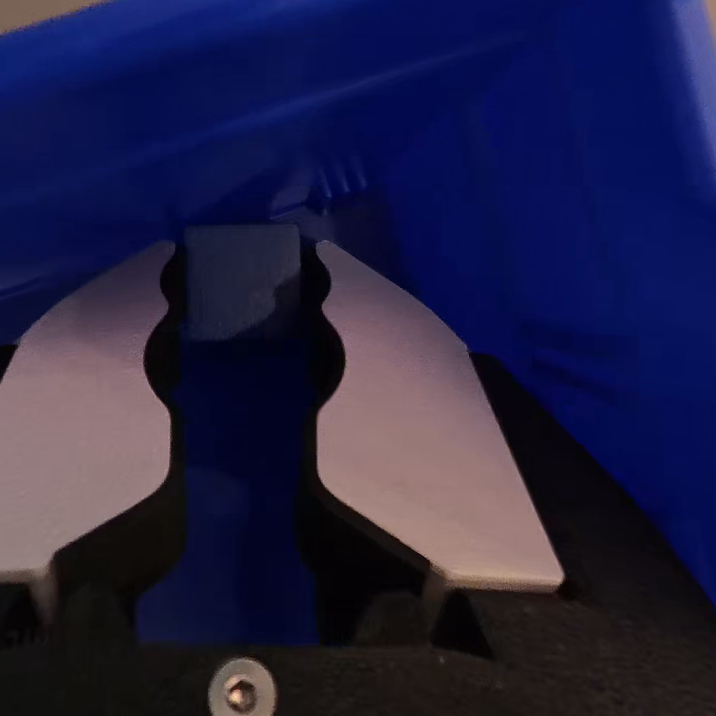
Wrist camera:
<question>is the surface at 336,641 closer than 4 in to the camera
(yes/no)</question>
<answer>No</answer>
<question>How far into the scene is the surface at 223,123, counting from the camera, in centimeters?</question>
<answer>The depth is 6.7 cm.</answer>
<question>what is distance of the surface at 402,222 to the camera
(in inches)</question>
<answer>Depth: 5.6 in.</answer>
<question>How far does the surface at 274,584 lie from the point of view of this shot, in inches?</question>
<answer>Roughly 6.4 in.</answer>
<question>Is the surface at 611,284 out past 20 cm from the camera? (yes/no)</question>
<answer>No</answer>
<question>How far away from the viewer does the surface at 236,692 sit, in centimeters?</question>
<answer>Around 5.5 cm.</answer>
